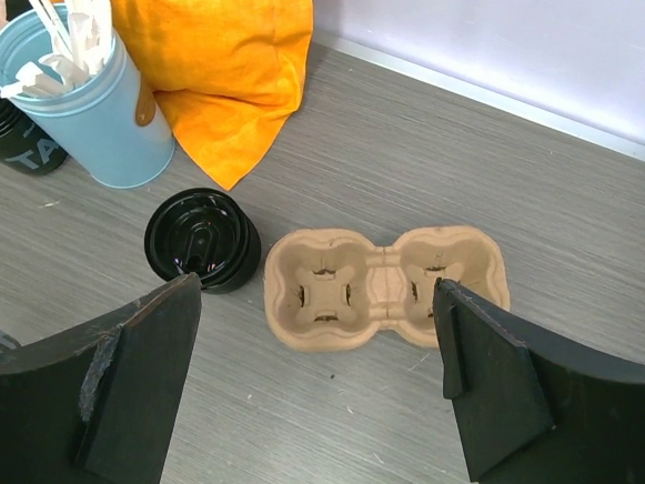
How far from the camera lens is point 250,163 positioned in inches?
19.38

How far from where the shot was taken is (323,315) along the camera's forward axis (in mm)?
413

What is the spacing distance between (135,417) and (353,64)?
0.52 metres

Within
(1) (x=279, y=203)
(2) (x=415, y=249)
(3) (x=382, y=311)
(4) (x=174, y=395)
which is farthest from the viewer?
(1) (x=279, y=203)

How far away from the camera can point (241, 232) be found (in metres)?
0.38

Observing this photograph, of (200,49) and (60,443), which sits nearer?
(60,443)

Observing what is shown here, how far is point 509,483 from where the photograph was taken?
0.09 meters

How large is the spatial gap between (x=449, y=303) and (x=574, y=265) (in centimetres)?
39.5

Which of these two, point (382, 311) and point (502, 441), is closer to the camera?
point (502, 441)

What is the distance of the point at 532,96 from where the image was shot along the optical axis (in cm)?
52.4

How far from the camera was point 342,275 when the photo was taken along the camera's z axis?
1.406 feet

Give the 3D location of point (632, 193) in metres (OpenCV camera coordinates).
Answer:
(0.347, -0.054, 0.481)

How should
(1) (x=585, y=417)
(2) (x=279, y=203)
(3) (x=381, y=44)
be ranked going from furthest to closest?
(3) (x=381, y=44) → (2) (x=279, y=203) → (1) (x=585, y=417)

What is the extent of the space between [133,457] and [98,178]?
0.44 m

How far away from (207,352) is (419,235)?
0.766 feet

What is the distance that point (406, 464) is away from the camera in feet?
1.29

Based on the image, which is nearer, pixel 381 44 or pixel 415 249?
pixel 415 249

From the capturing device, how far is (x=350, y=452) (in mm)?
398

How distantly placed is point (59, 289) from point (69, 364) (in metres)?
0.44

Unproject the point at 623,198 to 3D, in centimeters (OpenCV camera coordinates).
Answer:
(33.5, -4.9, 47.9)

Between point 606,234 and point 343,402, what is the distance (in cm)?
33.2

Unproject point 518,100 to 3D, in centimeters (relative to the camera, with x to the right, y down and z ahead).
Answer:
(24.3, -17.5, 53.2)

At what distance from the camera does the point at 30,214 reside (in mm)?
477
